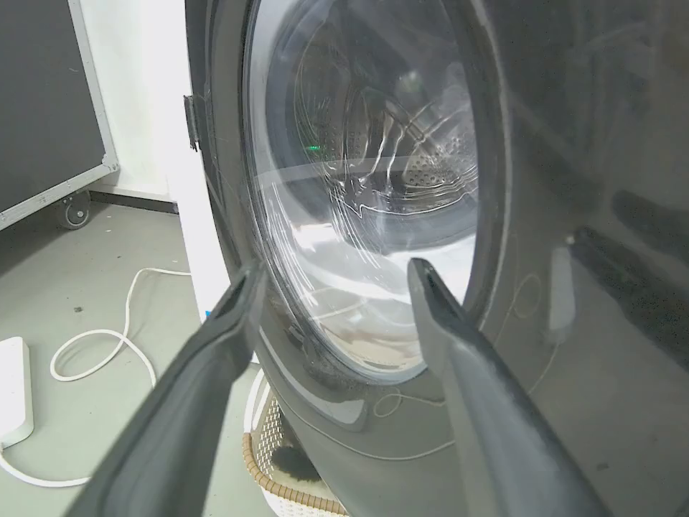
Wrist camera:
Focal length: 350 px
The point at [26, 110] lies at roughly 33 in from the camera.
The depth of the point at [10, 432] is 21 in.
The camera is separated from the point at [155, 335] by 30 in.
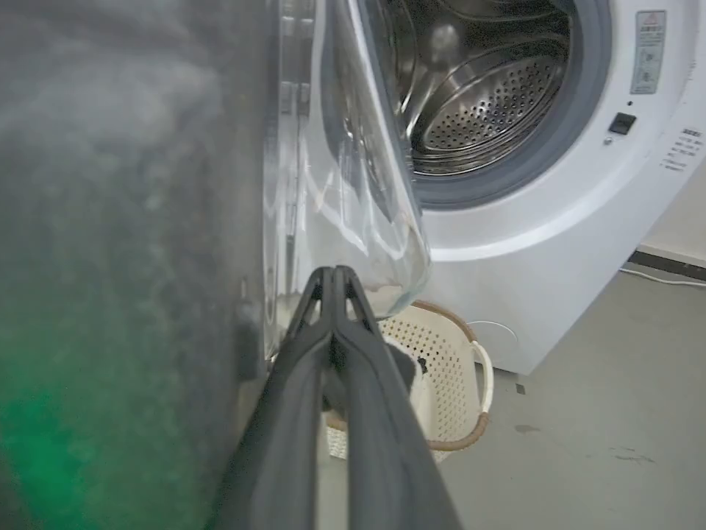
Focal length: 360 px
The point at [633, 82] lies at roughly 15 in from the camera.
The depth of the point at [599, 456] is 24 in.
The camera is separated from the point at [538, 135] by 17 in.
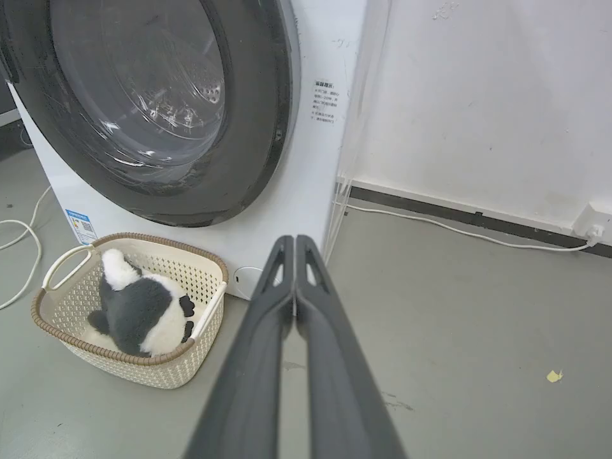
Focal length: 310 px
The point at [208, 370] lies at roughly 23 in from the camera.
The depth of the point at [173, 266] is 25 in.
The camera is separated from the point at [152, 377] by 19 in.
